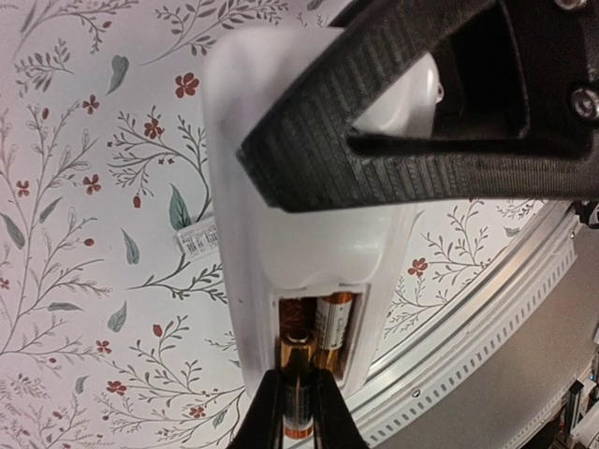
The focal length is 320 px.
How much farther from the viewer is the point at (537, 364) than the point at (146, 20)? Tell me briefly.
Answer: The gap is 186 mm.
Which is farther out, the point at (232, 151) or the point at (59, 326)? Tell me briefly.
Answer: the point at (59, 326)
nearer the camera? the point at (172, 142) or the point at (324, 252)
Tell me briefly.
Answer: The point at (324, 252) is closest.
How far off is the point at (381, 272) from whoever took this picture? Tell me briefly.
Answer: 76 mm or so.
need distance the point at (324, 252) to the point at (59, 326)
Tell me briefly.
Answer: Somewhere around 256 mm.
